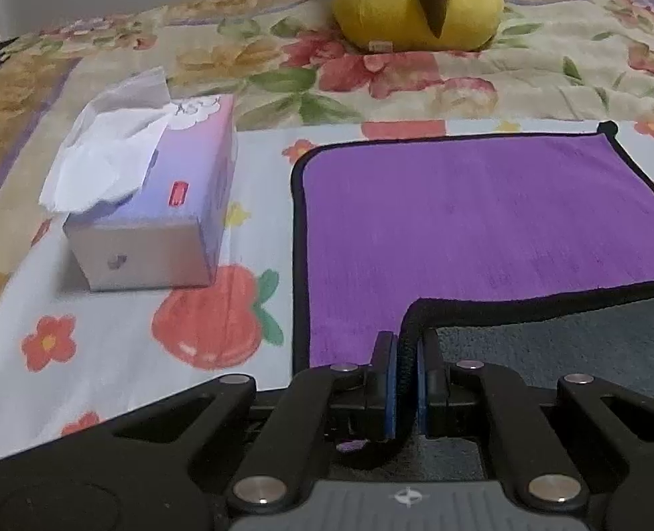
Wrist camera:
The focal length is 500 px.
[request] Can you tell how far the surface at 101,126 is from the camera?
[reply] It's 31.3 cm away.
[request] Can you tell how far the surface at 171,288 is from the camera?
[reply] It's 30.6 cm away.
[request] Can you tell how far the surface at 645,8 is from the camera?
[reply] It's 74.5 cm away.
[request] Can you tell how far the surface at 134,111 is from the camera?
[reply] It's 33.3 cm away.
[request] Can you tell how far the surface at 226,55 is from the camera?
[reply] It's 63.9 cm away.
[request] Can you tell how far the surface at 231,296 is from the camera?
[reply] It's 29.9 cm away.
